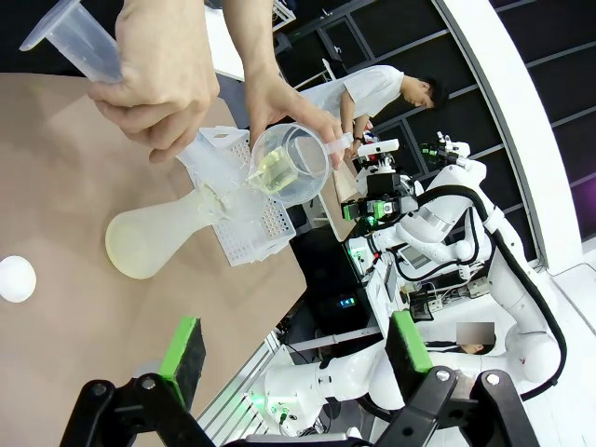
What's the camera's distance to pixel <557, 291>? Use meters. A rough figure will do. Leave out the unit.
3.37
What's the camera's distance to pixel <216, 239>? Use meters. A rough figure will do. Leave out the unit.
0.66
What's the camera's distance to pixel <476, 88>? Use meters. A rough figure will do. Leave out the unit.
3.92
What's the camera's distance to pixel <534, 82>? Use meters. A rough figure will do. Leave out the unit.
3.37
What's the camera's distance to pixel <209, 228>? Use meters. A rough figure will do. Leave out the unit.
0.66
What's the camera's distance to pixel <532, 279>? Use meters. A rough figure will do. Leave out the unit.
0.56
